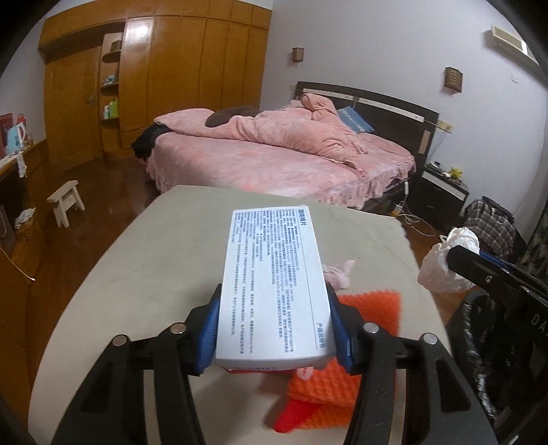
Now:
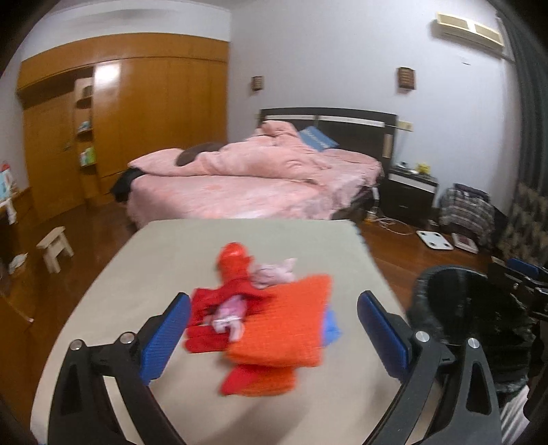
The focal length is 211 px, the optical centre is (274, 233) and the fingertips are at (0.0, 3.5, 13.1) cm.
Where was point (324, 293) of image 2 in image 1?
[395, 316]
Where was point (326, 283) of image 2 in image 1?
[396, 304]
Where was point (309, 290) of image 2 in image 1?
[380, 309]
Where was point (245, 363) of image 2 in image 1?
[304, 400]
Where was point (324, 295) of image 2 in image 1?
[395, 318]
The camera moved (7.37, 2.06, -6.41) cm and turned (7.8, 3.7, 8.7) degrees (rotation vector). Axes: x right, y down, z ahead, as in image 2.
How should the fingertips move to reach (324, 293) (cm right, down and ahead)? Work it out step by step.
Same point in image 1: (395, 316)
Lens distortion: too large to triangulate
Depth by eye ≈ 25.0 cm
Right of the camera ≈ 6.3 cm
Down from the camera ≈ 7.5 cm
Offset = (right, down, depth) - fingertips = (6.3, 7.5, 25.0) - (0.0, 3.5, 13.1) = (6.3, 4.0, 11.9) cm
Between the fingers? no
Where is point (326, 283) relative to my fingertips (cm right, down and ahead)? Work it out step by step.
Same point in image 1: (396, 304)
Lens distortion: too large to triangulate
Depth by eye ≈ 26.7 cm
Right of the camera ≈ 6.9 cm
Down from the camera ≈ 6.7 cm
Offset = (right, down, depth) - fingertips = (6.9, 6.7, 26.7) - (0.0, 3.5, 13.1) = (6.9, 3.2, 13.6) cm
Between the fingers? no
